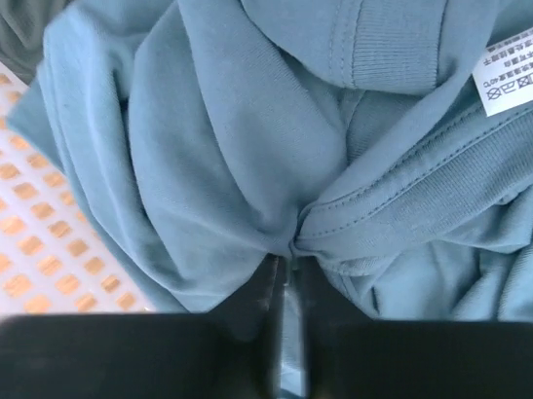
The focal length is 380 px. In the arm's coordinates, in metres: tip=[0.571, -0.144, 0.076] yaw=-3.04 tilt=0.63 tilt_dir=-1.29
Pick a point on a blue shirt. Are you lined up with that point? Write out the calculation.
Blue shirt: at (209, 126)
Going straight down, the gripper lands at: (290, 258)
Offset right in the image ≈ -0.025 m
Offset up in the image ≈ 0.051 m
Image right, in the arm's axes = (cos(yaw), sin(yaw)) = (cos(-3.04), sin(-3.04)) = (-0.995, -0.101)
Image up, in the arm's axes = (-sin(yaw), cos(yaw)) = (0.101, -0.995)
Move = offset right · image right + offset up · image up = -0.025 · (-0.995, -0.101) + 0.051 · (0.101, -0.995) = (0.030, -0.048) m
New position = tip + move = (0.571, -0.144) + (0.030, -0.048) = (0.601, -0.192) m
Distance to move = √(0.030² + (-0.048)²) = 0.057 m
Lined up (within 0.02 m)? 0.057 ≥ 0.02, so no
